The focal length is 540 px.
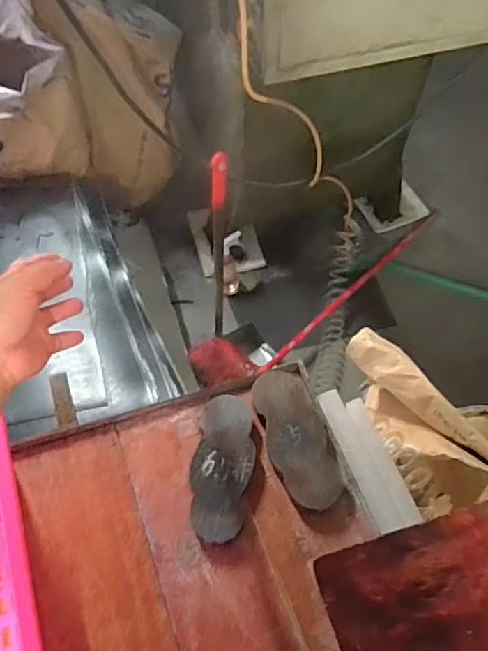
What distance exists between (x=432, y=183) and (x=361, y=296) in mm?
630

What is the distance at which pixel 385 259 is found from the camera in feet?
5.896

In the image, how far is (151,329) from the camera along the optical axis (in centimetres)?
139.7

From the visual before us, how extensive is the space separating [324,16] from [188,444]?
814 mm

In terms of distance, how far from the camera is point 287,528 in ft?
2.226

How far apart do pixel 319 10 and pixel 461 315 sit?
0.863 m

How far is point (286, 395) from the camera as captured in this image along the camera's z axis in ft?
2.520

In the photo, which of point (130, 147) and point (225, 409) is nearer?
point (225, 409)

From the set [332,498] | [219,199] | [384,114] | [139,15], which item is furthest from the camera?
[139,15]

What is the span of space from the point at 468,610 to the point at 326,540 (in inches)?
9.95

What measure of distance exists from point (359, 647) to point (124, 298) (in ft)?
3.720

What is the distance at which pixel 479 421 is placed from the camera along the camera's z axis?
1.075 meters

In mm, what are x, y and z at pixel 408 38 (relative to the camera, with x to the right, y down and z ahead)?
(333, -564, 1181)

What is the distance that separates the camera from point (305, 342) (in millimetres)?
1615

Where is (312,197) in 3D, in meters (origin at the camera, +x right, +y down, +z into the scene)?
(0.223, -0.394, 1.817)

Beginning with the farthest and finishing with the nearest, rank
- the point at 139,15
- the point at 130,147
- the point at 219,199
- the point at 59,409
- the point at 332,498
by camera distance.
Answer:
1. the point at 130,147
2. the point at 139,15
3. the point at 219,199
4. the point at 59,409
5. the point at 332,498

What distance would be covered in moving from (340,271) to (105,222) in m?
0.718

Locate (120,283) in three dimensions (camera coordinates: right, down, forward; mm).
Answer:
(-318, -96, 1461)

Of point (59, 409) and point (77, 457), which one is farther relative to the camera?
point (59, 409)

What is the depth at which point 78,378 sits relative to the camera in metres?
1.264

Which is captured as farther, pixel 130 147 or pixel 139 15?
pixel 130 147

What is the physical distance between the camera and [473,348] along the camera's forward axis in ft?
4.770

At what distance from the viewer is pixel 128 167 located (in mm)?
1955
